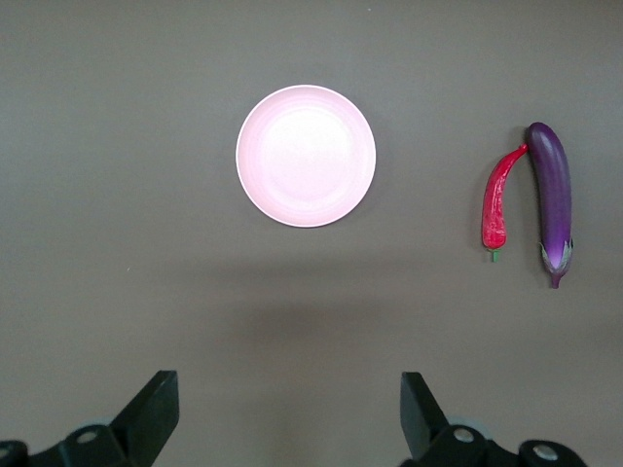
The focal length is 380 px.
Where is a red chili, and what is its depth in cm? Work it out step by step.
Pixel: (494, 229)
Edge pixels: (488, 248), (510, 153)
Apparent size = sqrt((510 - 488)**2 + (248 - 153)**2) = 98 px
Real size ~ 14.5 cm
Distance = focal length * real size / apparent size = 380 * 14.5 / 98 = 56.2 cm
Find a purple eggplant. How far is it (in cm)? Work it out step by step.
Pixel: (550, 164)
Edge pixels: (543, 123), (563, 275)
Apparent size = sqrt((563 - 543)**2 + (275 - 123)**2) = 153 px
Real size ~ 23.0 cm
Distance = focal length * real size / apparent size = 380 * 23.0 / 153 = 57.1 cm
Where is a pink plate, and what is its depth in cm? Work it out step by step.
Pixel: (306, 153)
Edge pixels: (306, 86), (306, 227)
Apparent size = 227 - 86 = 141 px
Real size ~ 20.0 cm
Distance = focal length * real size / apparent size = 380 * 20.0 / 141 = 53.9 cm
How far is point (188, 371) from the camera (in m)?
0.595
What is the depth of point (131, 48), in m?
0.526
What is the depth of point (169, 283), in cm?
57.7
